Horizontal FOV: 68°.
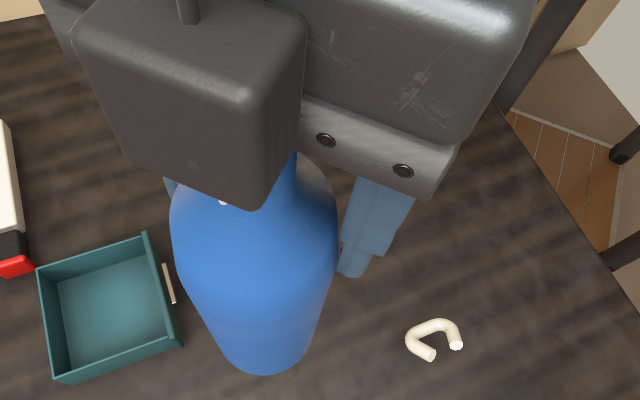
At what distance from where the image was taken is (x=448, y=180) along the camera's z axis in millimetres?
751

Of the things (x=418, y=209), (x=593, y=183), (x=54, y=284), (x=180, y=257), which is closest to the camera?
(x=180, y=257)

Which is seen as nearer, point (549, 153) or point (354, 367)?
point (354, 367)

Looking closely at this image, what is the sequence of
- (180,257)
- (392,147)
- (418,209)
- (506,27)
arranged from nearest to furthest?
(506,27) < (392,147) < (180,257) < (418,209)

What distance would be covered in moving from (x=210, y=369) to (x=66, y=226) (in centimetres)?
28.6

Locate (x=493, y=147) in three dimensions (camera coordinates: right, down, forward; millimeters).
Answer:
(286, -87, 787)

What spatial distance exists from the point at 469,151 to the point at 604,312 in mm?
304

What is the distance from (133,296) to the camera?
2.036ft

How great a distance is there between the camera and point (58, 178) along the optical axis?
2.286 ft

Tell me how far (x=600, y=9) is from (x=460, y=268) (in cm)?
163.4

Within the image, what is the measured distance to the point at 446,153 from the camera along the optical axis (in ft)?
0.300

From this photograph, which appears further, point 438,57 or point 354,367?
point 354,367

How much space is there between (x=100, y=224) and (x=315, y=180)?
598mm

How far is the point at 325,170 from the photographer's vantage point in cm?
74.0

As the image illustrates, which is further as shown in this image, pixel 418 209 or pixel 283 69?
pixel 418 209

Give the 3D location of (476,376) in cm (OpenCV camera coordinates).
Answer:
(20.3, 22.9, 61.8)

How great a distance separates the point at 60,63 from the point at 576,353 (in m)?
0.901

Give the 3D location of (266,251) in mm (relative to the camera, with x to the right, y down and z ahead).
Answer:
(-16, 15, 143)

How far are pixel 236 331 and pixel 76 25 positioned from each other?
0.137 meters

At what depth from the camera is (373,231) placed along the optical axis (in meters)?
0.148

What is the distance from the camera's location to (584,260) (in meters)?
0.707

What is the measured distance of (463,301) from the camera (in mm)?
663

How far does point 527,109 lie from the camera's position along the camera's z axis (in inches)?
71.77
